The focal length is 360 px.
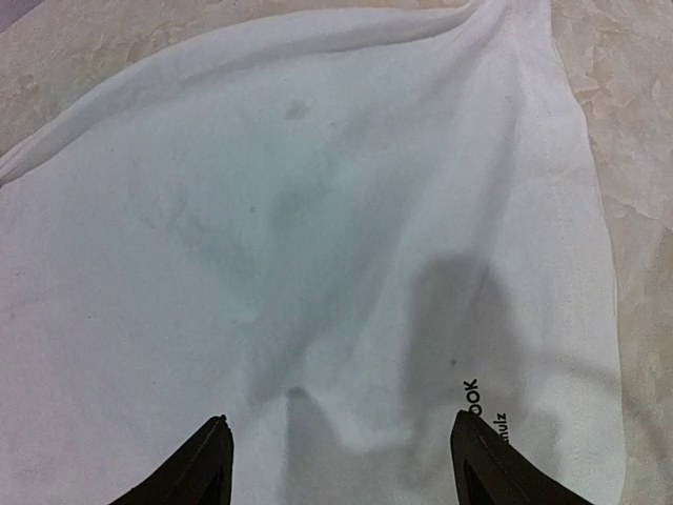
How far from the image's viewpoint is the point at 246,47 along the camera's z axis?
165 mm

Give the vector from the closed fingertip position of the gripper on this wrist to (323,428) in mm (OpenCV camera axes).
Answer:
(-8, 23, 47)

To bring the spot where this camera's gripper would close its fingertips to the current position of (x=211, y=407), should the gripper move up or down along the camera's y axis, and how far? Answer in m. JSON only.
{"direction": "down", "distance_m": 0.019}

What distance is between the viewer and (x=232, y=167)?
0.158 metres

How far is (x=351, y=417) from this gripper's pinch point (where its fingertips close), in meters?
0.050

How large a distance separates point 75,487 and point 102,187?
18.9cm

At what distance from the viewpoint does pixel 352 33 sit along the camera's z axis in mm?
159

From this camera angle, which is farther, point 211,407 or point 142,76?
point 142,76

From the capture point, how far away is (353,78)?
0.156m

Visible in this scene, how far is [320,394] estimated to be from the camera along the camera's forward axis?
0.466 feet

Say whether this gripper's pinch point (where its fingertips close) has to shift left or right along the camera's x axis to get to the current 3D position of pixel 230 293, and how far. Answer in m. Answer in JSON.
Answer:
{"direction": "left", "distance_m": 0.048}

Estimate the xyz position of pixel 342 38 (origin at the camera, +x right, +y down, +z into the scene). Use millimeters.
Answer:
(2, -107, 159)

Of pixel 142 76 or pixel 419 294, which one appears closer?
pixel 419 294

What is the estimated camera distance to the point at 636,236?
132 mm

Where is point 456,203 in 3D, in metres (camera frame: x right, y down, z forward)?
(0.050, -0.020, 0.144)

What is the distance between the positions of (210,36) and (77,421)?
23.5 centimetres

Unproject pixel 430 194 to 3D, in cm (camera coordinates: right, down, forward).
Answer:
(3.9, -2.4, 14.6)

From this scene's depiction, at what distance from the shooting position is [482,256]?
5.54 inches

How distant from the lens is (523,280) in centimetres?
13.8

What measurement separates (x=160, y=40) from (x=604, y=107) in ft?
0.835

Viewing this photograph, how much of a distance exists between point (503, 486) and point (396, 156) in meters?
0.128

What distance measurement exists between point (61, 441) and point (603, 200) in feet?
1.080

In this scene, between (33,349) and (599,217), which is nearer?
(599,217)

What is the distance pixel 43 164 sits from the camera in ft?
0.578

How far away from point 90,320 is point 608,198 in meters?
0.269
